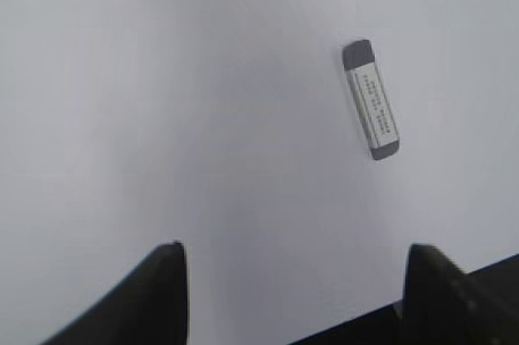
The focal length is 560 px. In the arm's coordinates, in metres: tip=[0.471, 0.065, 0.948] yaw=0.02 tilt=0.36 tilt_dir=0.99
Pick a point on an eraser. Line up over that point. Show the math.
Eraser: at (359, 61)
Where the gripper would land: (221, 178)
Error right in the image ≈ 0.070 m
Error up in the image ≈ 0.061 m
Image right, in the arm's axes = (cos(yaw), sin(yaw)) = (cos(0.02), sin(0.02)) = (1.000, 0.020)
Image up, in the arm's axes = (-sin(yaw), cos(yaw)) = (-0.020, 1.000)
Move = error right · image right + error up · image up = 0.070 · (1.000, 0.020) + 0.061 · (-0.020, 1.000) = (0.069, 0.062) m
Target = tip + move = (0.471, 0.065) + (0.069, 0.062) = (0.540, 0.127) m
Distance to move = √(0.069² + 0.062²) = 0.093 m
Already lined up (within 0.02 m)? 0.093 ≥ 0.02, so no
